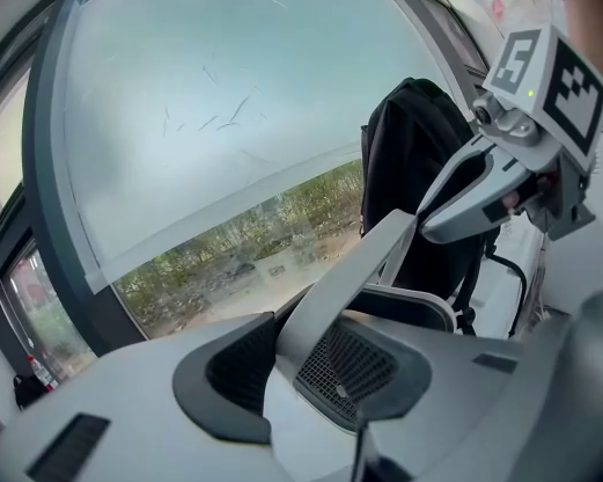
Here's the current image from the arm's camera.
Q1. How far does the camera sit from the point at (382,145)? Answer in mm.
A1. 244 mm.

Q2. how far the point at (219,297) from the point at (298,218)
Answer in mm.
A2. 293 mm.

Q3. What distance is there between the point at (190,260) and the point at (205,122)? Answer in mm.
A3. 333 mm.

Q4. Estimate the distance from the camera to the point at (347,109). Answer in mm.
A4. 416 mm.

